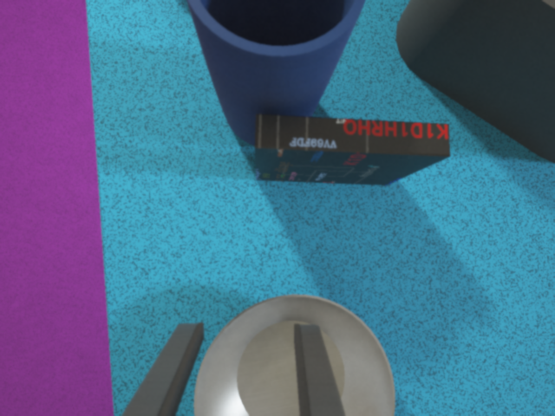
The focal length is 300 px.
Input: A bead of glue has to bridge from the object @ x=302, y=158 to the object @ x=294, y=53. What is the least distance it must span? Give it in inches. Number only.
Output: 0.2
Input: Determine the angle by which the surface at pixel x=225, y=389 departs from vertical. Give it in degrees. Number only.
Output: 43
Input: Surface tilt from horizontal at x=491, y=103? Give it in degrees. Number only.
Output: 90
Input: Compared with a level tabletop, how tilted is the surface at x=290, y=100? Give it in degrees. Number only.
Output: 89
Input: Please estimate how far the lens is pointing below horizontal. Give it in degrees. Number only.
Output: 82
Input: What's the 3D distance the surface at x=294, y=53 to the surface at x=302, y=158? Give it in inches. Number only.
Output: 2.1
